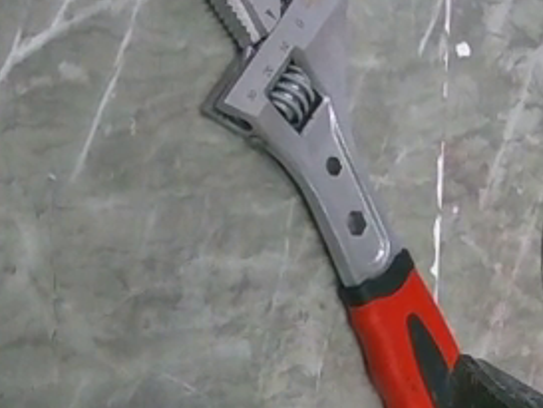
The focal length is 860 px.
[request] depth of the spot at pixel (90,235)
Use a full sentence.
[reply] The camera sees the spot at pixel (90,235) at a depth of 24.6cm.
[request] Give me the difference in range between the spot at pixel (416,26) and the spot at pixel (172,40), the first being farther. Use a full sentence.
[reply] Behind the spot at pixel (172,40), at a greater camera distance, sits the spot at pixel (416,26), by 5.7cm.
[request] Is the spot at pixel (124,18) more than 13cm from where the picture was taken?
[reply] yes
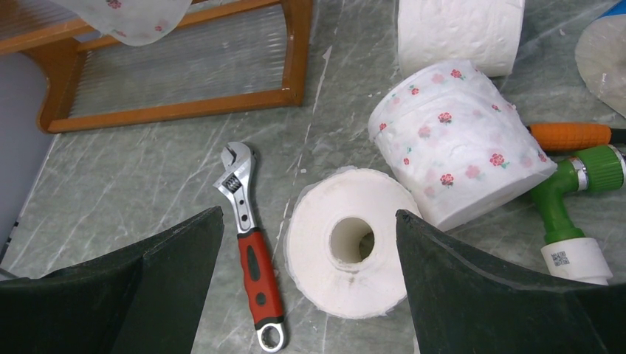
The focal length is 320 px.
[request] depth of the spot at pixel (359,66)
Use a full sentence.
[reply] The camera sees the spot at pixel (359,66) at a depth of 40.7cm.
[request] Give me the difference in range between the spot at pixel (19,198) and the spot at pixel (190,110), the first being farther. Use a full sentence.
[reply] Behind the spot at pixel (190,110), at a greater camera distance, sits the spot at pixel (19,198), by 14.0cm.
[request] Is the spot at pixel (244,155) more than 21cm from where the picture was taken?
[reply] yes
